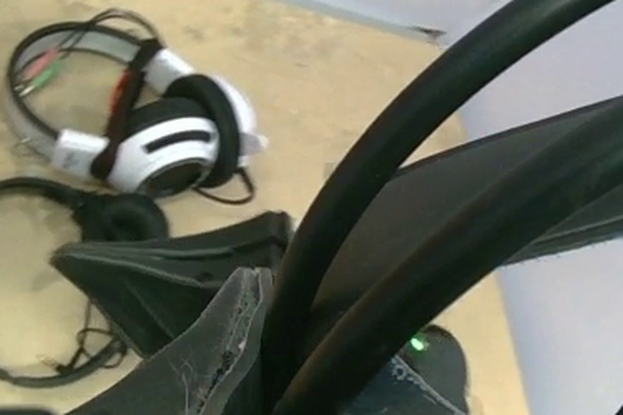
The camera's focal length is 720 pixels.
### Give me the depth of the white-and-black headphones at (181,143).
~57.9 centimetres

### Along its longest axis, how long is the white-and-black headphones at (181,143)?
~22.1 centimetres

